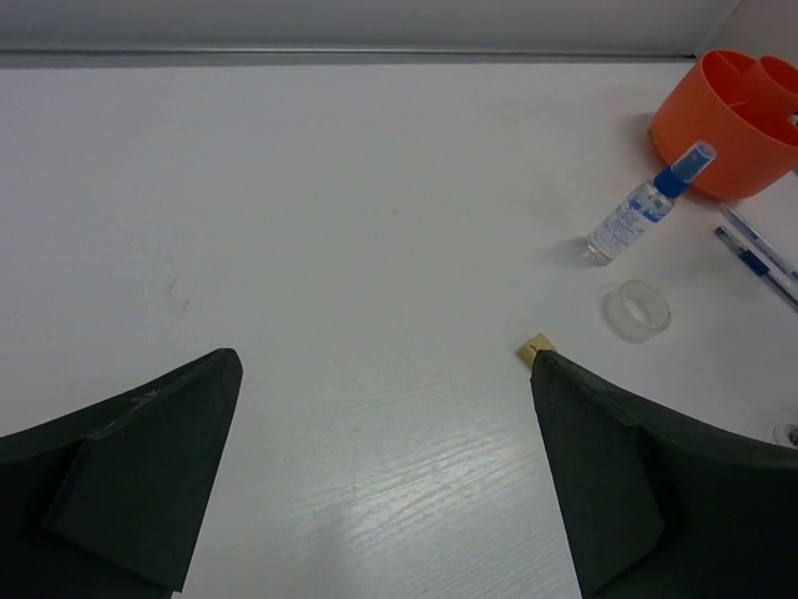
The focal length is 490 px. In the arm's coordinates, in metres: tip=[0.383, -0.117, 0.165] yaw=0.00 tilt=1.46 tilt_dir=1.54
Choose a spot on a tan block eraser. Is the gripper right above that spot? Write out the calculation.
Tan block eraser: at (539, 340)
Where the gripper would land: (318, 481)
Offset right in the image ≈ 0.154 m
Offset up in the image ≈ 0.107 m
Image right, in the arm's axes = (cos(yaw), sin(yaw)) = (cos(0.00), sin(0.00)) = (1.000, 0.000)
Image up, in the arm's axes = (-sin(yaw), cos(yaw)) = (0.000, 1.000)
Move = offset right × image right + offset up × image up = 0.154 × (1.000, 0.000) + 0.107 × (0.000, 1.000) = (0.154, 0.107) m
Target = tip + move = (0.383, -0.117) + (0.154, 0.107) = (0.537, -0.010) m
Length of the move = √(0.154² + 0.107²) = 0.188 m
Lined up (within 0.02 m)? 0.188 ≥ 0.02, so no
